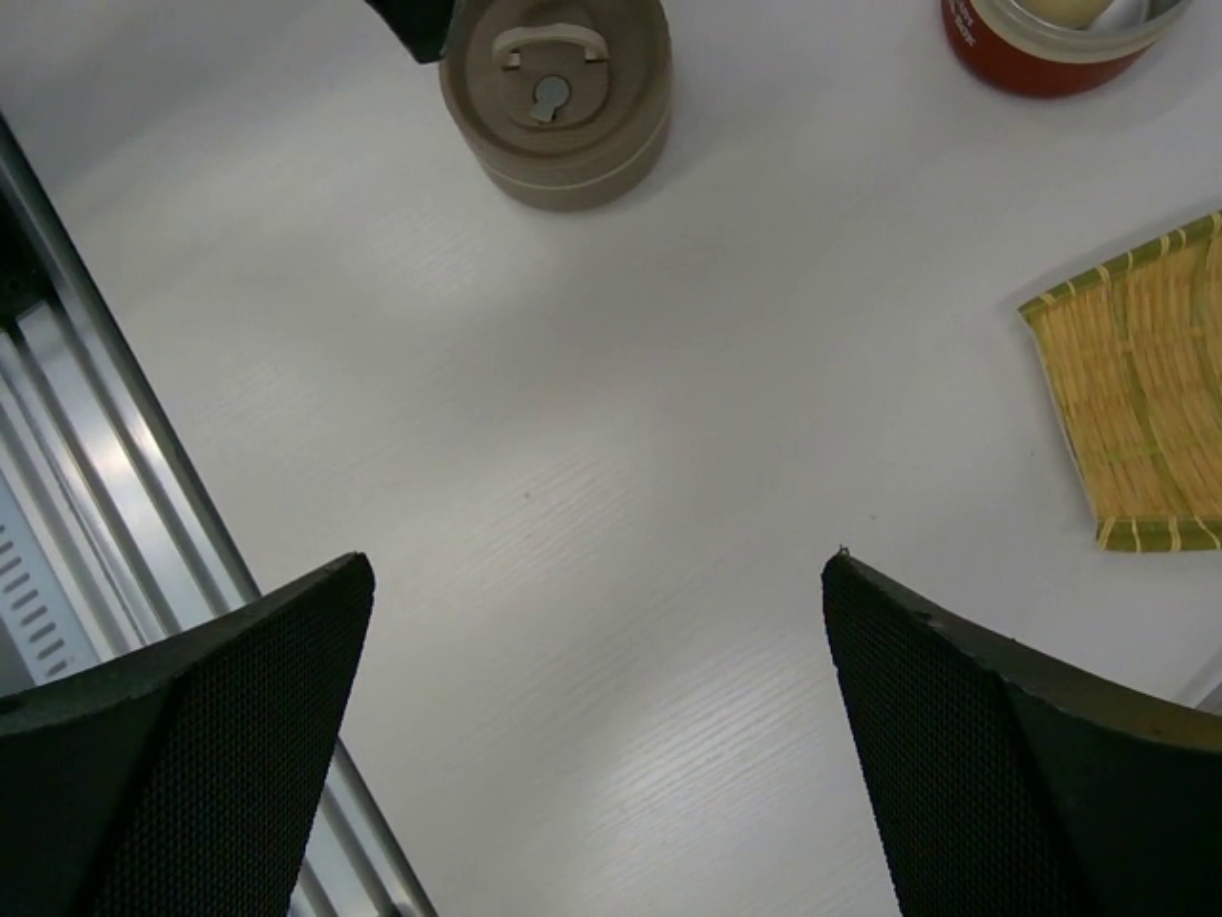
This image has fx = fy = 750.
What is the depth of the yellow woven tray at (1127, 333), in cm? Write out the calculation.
Real size ≈ 14.2 cm
Edges: (1121, 256), (1121, 549)
Size in pixels = 549 - 256 = 293 px
Depth = focal length * real size / size in pixels = 750 * 14.2 / 293 = 36.3 cm
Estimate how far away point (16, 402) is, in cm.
43.8
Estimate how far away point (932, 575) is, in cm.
38.5
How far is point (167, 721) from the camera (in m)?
0.080
